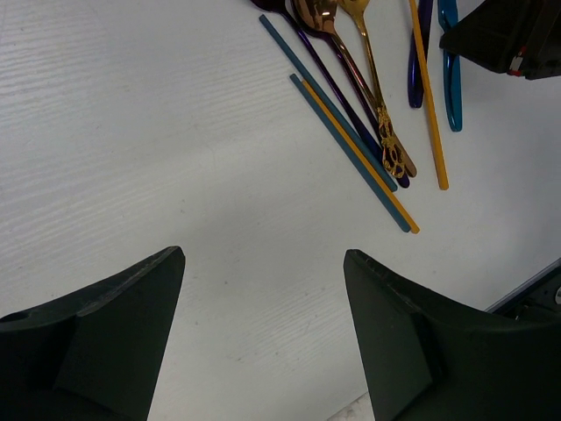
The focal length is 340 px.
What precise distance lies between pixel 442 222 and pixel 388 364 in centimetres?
30.1

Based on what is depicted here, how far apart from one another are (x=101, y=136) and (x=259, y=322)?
188 millimetres

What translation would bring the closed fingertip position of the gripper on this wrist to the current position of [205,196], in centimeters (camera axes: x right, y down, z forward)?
(-4.7, -3.2, 10.2)

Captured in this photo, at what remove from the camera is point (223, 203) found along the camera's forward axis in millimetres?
258

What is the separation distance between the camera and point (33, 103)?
7.81 inches

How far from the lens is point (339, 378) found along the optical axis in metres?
0.345

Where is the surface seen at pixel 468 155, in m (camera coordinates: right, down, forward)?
(0.199, -0.063, 0.353)

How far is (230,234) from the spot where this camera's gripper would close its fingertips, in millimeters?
120

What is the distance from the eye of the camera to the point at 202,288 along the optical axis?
0.265 meters

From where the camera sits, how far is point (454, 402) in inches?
2.55

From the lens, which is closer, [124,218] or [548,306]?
[124,218]

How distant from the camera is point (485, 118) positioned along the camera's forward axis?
352 mm

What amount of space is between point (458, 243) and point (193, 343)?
295mm

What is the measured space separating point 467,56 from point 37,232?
347 mm

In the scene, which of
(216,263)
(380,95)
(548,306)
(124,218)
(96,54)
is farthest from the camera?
(548,306)

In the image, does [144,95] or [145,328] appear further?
[144,95]

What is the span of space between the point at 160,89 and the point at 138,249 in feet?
0.361

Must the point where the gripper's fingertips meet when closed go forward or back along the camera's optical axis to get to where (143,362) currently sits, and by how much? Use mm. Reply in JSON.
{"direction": "back", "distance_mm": 43}

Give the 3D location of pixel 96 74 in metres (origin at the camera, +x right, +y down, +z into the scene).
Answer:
(-0.110, -0.087, 0.208)

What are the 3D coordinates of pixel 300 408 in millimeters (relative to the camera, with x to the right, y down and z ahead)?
(23, 188, 332)

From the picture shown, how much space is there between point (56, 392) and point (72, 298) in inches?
1.08

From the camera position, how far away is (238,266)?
0.274 metres

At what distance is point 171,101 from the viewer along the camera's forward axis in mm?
228

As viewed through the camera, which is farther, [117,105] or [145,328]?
[117,105]

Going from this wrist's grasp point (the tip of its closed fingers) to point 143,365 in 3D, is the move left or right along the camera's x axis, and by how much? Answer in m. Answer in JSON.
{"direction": "left", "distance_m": 0.036}

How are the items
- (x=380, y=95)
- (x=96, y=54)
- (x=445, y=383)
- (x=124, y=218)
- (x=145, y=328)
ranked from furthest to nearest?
(x=380, y=95)
(x=124, y=218)
(x=96, y=54)
(x=145, y=328)
(x=445, y=383)

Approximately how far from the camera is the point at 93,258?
22.9 cm
